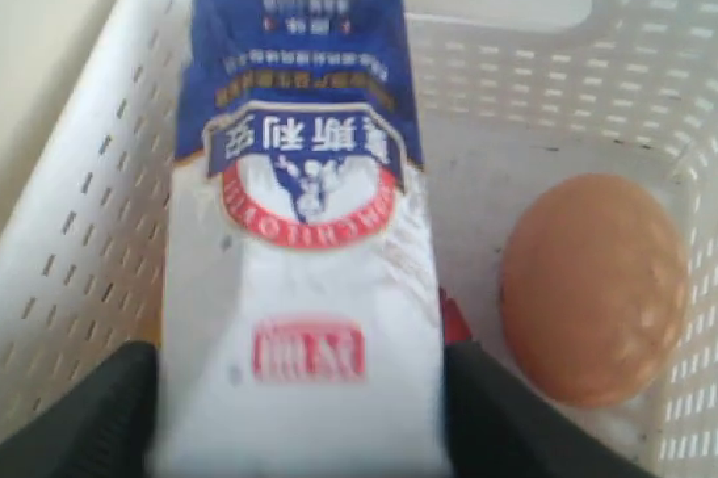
Roughly how long would you say the egg is? Answer in centimetres. -> 5.7
Please report the distance between the lens and the milk carton. Answer in centimetres. -> 10.6
